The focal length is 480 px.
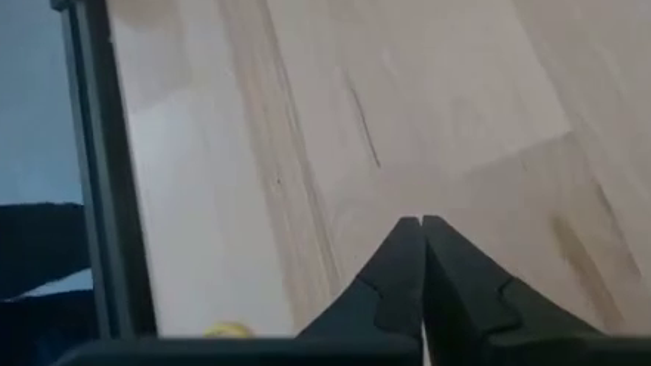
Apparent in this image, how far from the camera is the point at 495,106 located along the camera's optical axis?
6.35 inches

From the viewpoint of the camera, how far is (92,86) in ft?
0.842

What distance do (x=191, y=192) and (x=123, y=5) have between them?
0.116 metres

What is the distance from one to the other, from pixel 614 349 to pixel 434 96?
146mm

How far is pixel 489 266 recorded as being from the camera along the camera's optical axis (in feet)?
0.255

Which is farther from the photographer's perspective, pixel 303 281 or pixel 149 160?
pixel 149 160

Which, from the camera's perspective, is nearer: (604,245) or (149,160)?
(604,245)

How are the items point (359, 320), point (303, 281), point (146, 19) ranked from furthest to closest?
1. point (146, 19)
2. point (303, 281)
3. point (359, 320)

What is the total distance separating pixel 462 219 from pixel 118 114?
0.182 meters

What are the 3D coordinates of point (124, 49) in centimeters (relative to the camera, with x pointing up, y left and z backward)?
(6.9, 10.2, -25.5)

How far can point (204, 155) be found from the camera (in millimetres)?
219

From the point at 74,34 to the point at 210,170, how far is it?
0.128 metres

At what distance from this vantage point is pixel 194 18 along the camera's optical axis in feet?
0.771

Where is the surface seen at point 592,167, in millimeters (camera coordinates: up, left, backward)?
(5, -85, -144)

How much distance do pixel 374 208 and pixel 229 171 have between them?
7.0 centimetres

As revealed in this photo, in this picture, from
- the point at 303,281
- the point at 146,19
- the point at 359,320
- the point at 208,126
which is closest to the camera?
the point at 359,320

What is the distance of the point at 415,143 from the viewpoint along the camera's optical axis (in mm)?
173

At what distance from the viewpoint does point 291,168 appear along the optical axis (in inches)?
7.75

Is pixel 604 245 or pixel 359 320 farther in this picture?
pixel 604 245

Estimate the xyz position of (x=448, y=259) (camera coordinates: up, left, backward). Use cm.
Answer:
(-1.3, -2.1, -8.2)

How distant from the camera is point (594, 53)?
148 millimetres

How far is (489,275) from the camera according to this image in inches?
2.93
